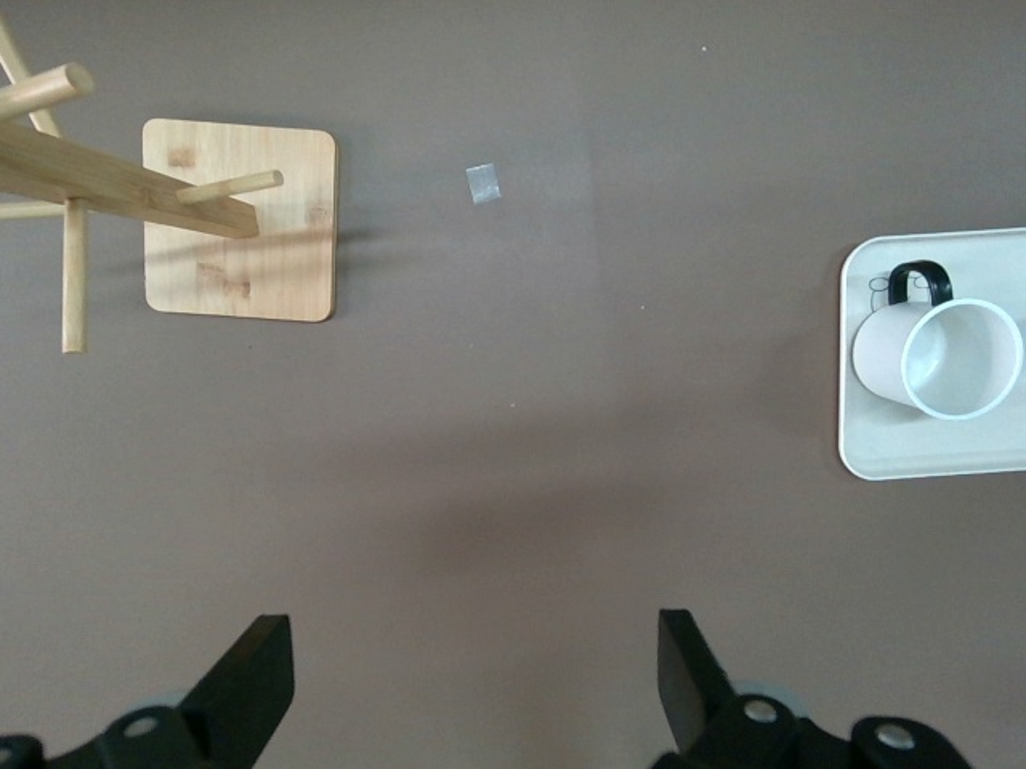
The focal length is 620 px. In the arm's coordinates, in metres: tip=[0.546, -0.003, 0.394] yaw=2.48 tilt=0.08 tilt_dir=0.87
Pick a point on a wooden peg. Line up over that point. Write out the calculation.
Wooden peg: at (76, 223)
Where the gripper would land: (508, 386)
Offset right in the image ≈ -0.215 m
Offset up in the image ≈ 0.125 m
Image right, in the arm's axes = (cos(yaw), sin(yaw)) = (cos(2.48), sin(2.48)) = (-0.789, 0.614)
Image up, in the arm's axes = (-sin(yaw), cos(yaw)) = (-0.614, -0.789)
Move = offset right × image right + offset up × image up = -0.215 × (-0.789, 0.614) + 0.125 × (-0.614, -0.789) = (0.093, -0.231) m
New position = tip + move = (0.546, -0.003) + (0.093, -0.231) = (0.639, -0.234) m
Length of the move = √(0.093² + (-0.231)²) = 0.249 m
Lined up before the move (within 0.02 m)? 0.249 ≥ 0.02, so no
